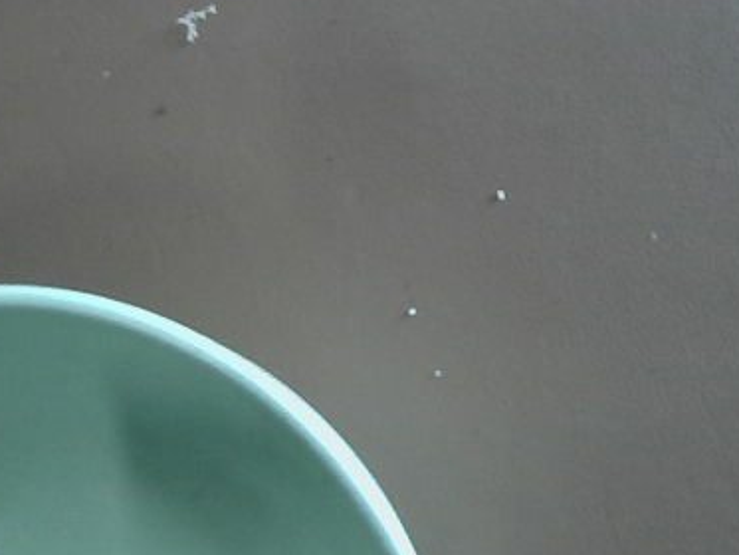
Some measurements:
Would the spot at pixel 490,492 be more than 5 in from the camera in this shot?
Yes
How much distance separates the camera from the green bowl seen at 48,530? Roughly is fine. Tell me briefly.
The green bowl seen at 48,530 sits about 7 in away.
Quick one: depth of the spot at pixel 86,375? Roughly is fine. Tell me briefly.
About 7 in from the camera.
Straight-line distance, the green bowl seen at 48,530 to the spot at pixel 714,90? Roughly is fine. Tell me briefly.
6 in
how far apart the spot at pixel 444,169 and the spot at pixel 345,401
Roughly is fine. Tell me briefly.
Approximately 2 in.
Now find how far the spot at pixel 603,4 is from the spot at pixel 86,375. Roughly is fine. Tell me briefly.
Looks like 5 in.
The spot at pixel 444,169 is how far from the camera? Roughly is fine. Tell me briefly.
7 in or so.
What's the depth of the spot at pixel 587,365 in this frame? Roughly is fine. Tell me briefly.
It's roughly 7 in from the lens.
